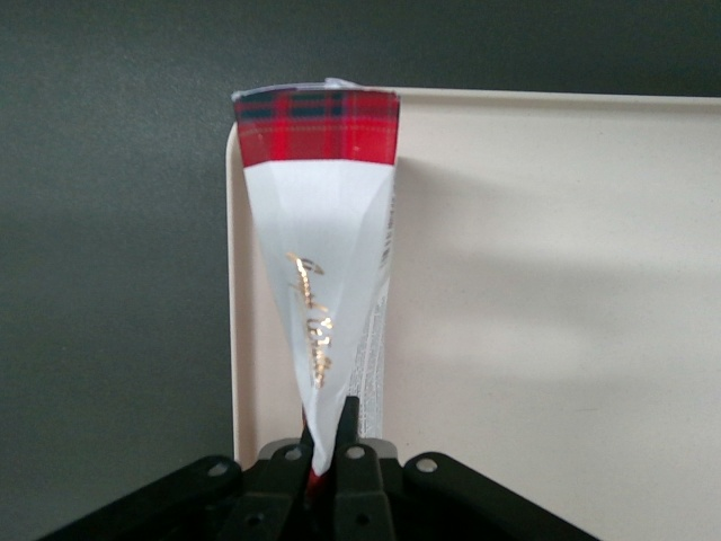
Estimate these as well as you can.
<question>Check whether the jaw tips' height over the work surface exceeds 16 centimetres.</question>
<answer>No.</answer>
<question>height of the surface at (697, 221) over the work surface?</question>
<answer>Approx. 0.0 centimetres.</answer>
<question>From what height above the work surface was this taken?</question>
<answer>Approx. 22.6 centimetres.</answer>
